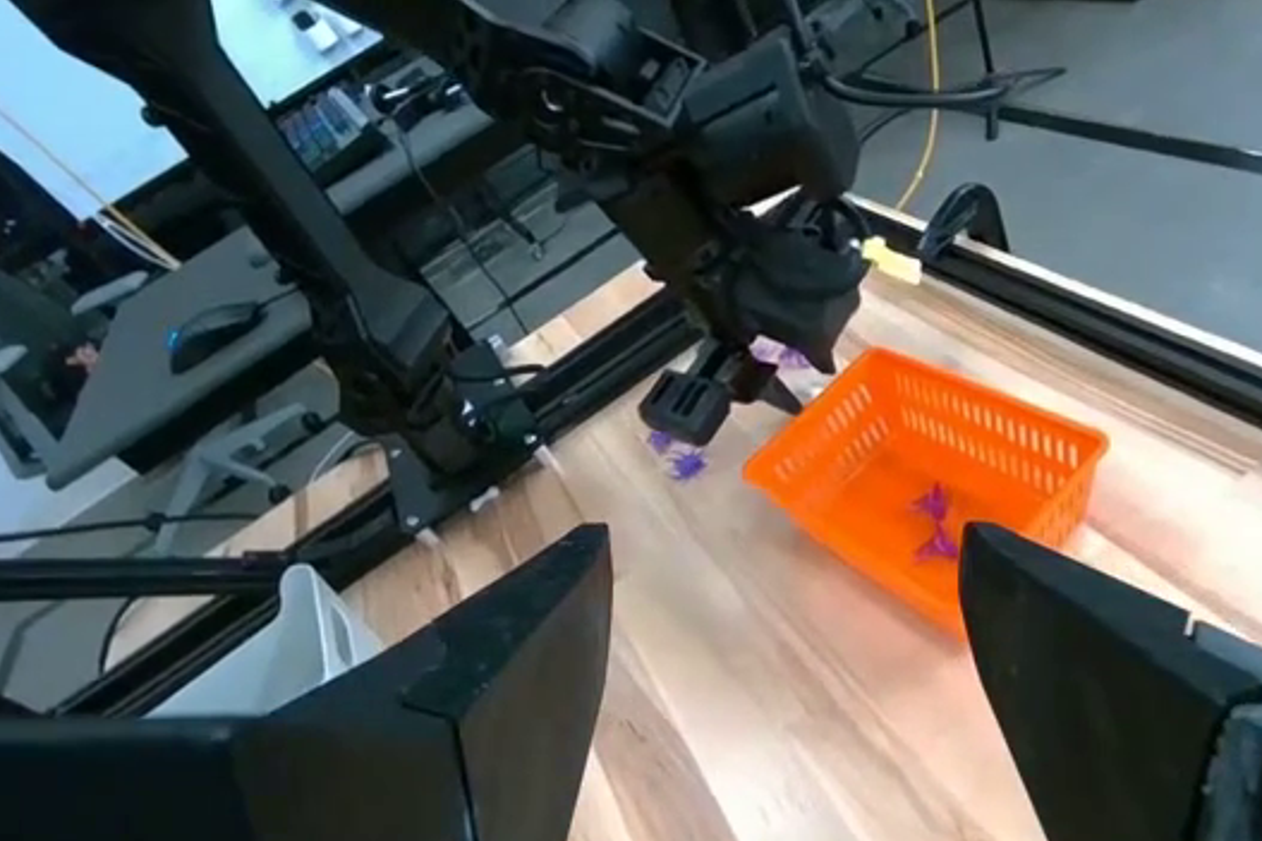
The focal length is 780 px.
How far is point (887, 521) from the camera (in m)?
0.43
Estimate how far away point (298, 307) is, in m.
0.92
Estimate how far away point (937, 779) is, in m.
0.33
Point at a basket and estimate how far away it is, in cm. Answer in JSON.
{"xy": [908, 434], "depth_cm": 46.2}
